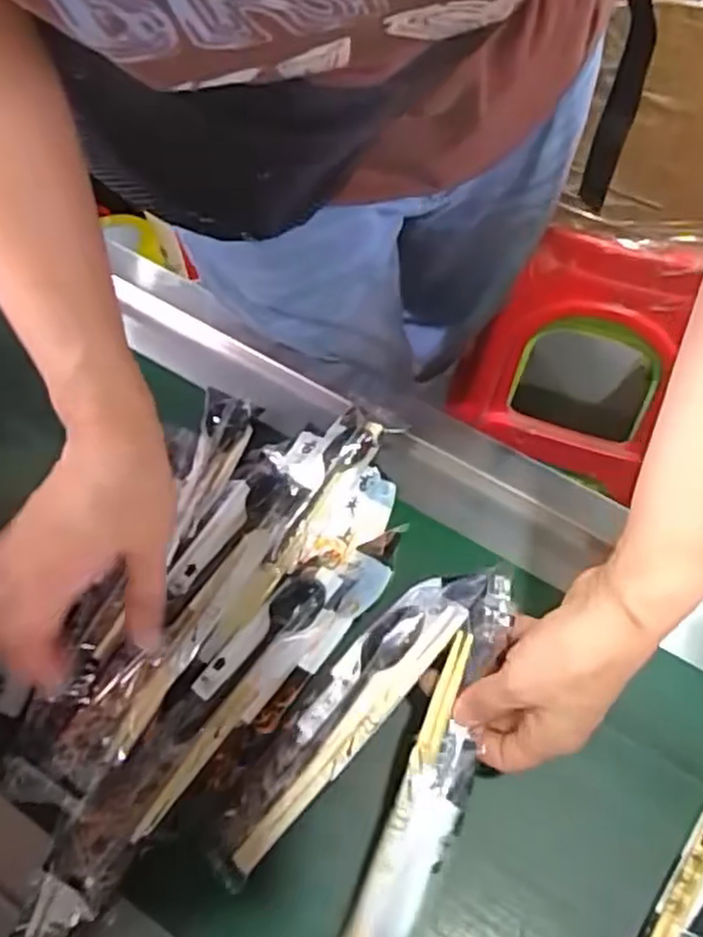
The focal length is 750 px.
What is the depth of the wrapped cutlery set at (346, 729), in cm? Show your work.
Endpoints: (480, 573), (221, 876)
Actual size ~ 22.2 cm
Apparent size = sqrt((480 - 221)**2 + (876 - 573)**2) = 399 px
Distance from the camera = focal length * actual size / apparent size = 750 * 22.2 / 399 = 41.7 cm
